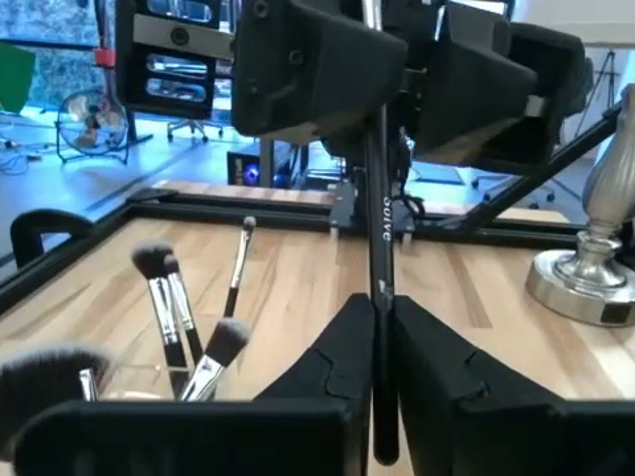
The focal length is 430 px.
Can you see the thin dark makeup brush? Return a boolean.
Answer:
True
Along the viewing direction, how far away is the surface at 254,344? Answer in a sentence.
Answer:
The camera is separated from the surface at 254,344 by 40.8 cm.
